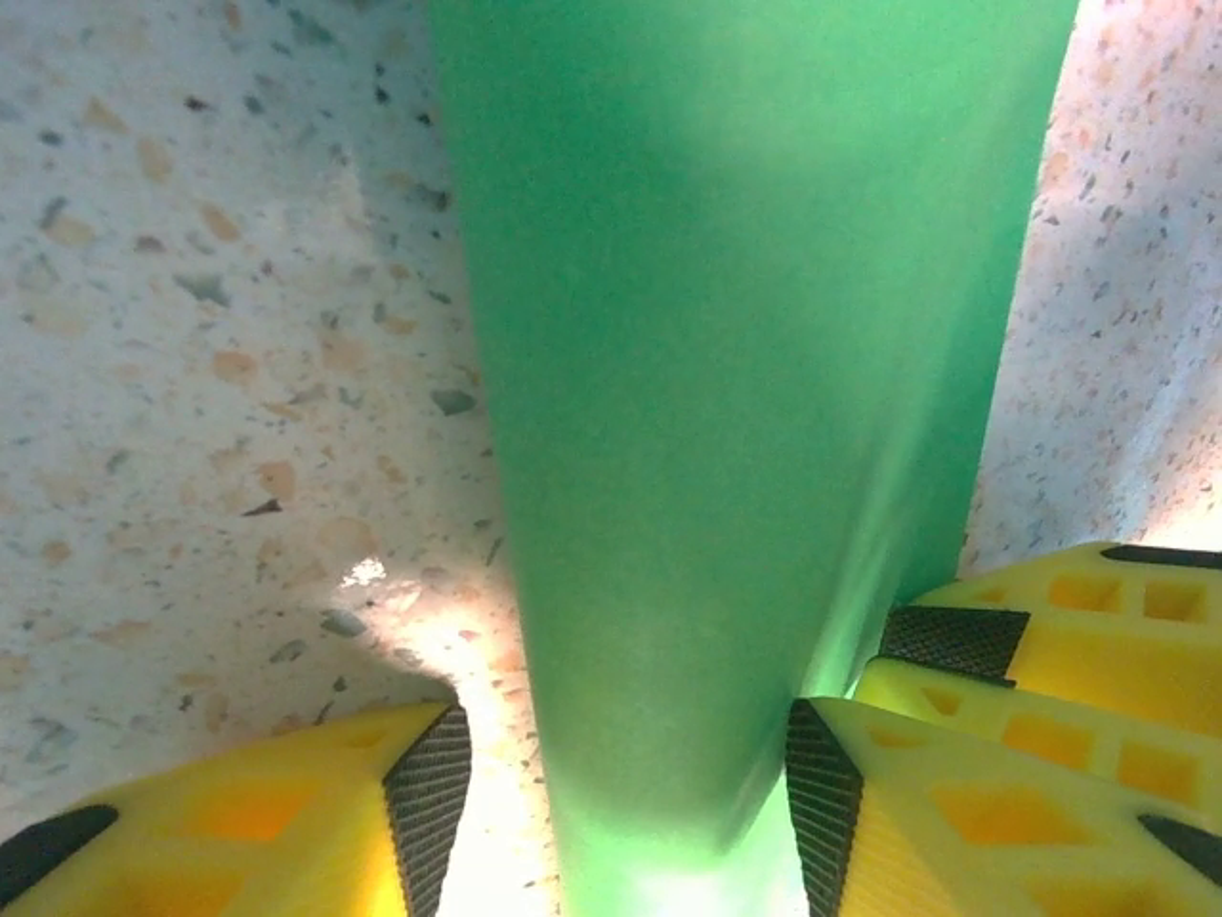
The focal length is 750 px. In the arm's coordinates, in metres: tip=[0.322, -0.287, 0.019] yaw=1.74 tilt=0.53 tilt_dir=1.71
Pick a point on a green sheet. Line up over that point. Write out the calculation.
Green sheet: pixel (745, 211)
Spot straight below the gripper: (621, 730)
Offset right in the image: about 0.014 m
Offset up in the image: about 0.062 m
Image right, in the arm's axes = (cos(yaw), sin(yaw)) = (cos(1.74), sin(1.74)) = (-0.168, 0.986)
Image up, in the arm's axes = (-sin(yaw), cos(yaw)) = (-0.986, -0.168)
Move = offset right * image right + offset up * image up = 0.014 * (-0.168, 0.986) + 0.062 * (-0.986, -0.168) = (-0.063, 0.003) m
Target = tip + move = (0.322, -0.287) + (-0.063, 0.003) = (0.259, -0.284) m
Distance to move = sqrt((-0.063)^2 + 0.003^2) = 0.063 m
Already lined up (within 0.02 m)? 0.063 >= 0.02, so no
